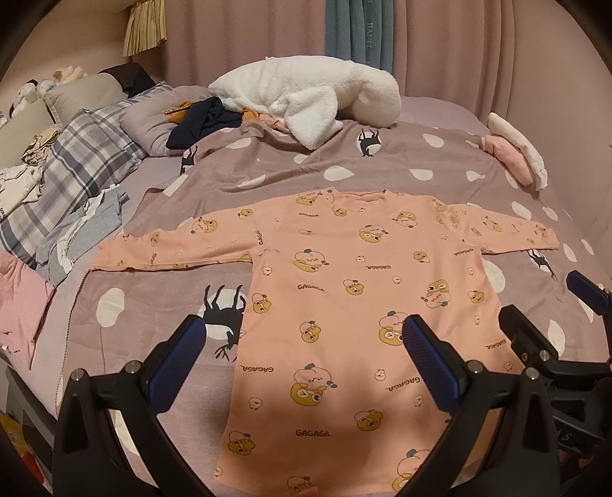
Distance between the spotted bed cover at pixel (306, 168) and pixel (163, 234) please
Give it in mm.
318 millimeters.

I'm trying to figure out if pixel (197, 218) or the spotted bed cover at pixel (306, 168) is closer to the camera. Which?
Pixel (197, 218).

Estimate the true distance between pixel (471, 117) and pixel (150, 362). Give it in mm.
1432 millimeters.

Would you say pixel (163, 234) is behind pixel (150, 362), depth-wise, from the camera's view? Return a boolean.
True

